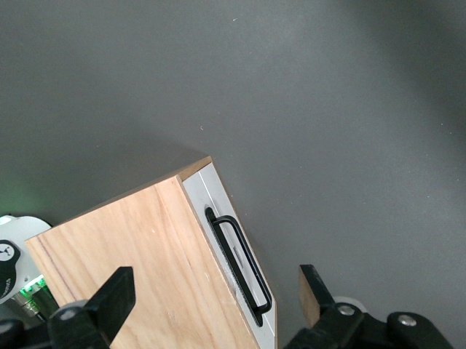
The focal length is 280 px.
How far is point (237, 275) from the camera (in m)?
0.405
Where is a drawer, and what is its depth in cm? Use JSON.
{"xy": [206, 192], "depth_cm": 45.0}
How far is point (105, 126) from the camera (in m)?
0.573
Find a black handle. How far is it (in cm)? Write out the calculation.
Location: (214, 221)
Edges: (220, 216), (265, 312)
Size in the image = √((265 - 220)² + (312 - 216)²) = 106 px
Physical size ≈ 16.3 cm
Depth = focal length × physical size / size in the image = 280 × 16.3 / 106 = 43.1 cm
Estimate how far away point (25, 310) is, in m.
0.563
